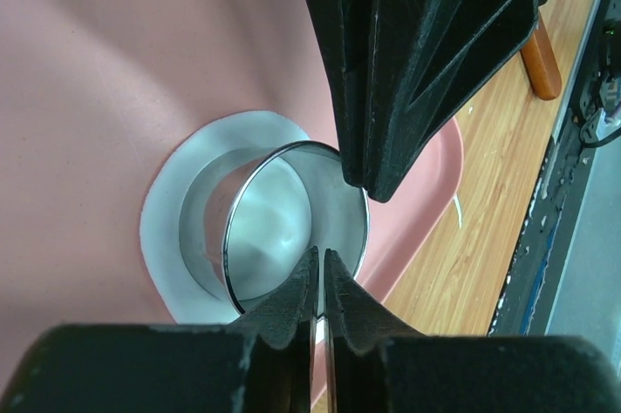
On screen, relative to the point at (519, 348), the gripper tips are higher.
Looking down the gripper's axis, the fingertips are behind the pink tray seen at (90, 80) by 3.0 cm.
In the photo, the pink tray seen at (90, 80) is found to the left of the gripper.
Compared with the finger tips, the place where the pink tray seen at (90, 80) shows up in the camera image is higher.
